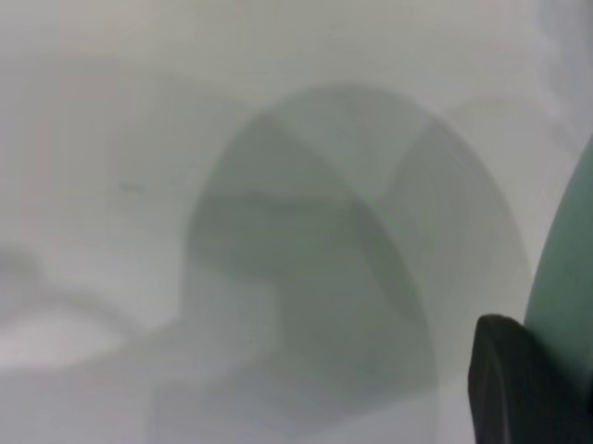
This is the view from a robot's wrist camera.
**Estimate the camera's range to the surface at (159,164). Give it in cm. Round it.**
approximately 18 centimetres

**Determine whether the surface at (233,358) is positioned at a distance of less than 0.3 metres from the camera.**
yes

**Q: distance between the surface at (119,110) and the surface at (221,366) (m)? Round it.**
approximately 0.09 metres

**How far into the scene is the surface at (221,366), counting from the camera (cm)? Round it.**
approximately 19 centimetres

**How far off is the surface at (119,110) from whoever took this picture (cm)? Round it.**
approximately 18 centimetres

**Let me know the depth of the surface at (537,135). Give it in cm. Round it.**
approximately 32 centimetres

